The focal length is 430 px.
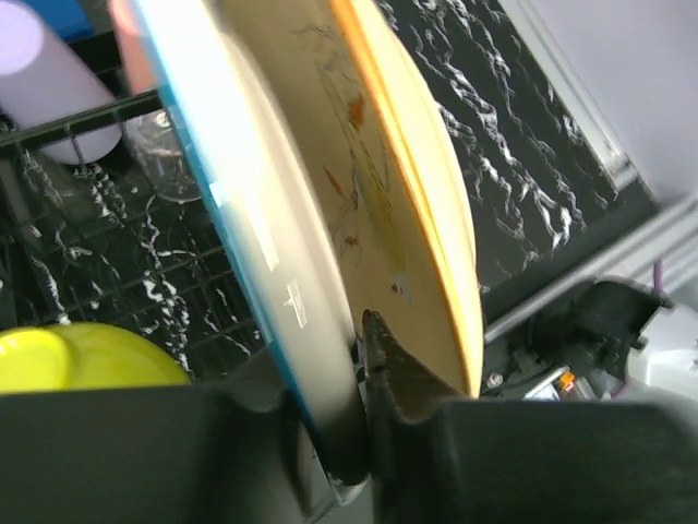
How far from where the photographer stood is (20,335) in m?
0.177

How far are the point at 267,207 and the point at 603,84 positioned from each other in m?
0.705

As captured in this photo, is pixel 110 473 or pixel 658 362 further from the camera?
pixel 658 362

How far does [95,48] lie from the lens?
0.415 meters

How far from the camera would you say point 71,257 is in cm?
42.5

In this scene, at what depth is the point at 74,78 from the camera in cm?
34.1

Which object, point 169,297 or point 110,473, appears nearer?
point 110,473

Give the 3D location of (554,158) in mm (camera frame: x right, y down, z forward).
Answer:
(270, -142, 559)

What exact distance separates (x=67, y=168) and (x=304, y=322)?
47.4 centimetres

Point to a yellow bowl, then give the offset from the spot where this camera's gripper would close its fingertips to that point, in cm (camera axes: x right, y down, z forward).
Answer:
[76, 354], offset (-10.9, 1.7, 2.2)

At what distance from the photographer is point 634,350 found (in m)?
0.354

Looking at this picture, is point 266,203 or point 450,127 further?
point 450,127

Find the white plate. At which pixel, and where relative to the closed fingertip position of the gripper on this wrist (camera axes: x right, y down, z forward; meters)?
[263,218], offset (-0.013, -0.027, -0.077)

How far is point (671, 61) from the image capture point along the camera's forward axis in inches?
20.86

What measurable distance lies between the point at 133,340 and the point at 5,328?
311 millimetres

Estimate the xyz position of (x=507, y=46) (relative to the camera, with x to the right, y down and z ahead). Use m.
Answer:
(0.215, -0.301, 0.578)

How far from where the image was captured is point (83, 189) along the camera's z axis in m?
0.439

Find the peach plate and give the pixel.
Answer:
(404, 186)

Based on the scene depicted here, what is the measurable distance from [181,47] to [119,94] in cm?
48.2

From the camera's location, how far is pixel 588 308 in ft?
1.292
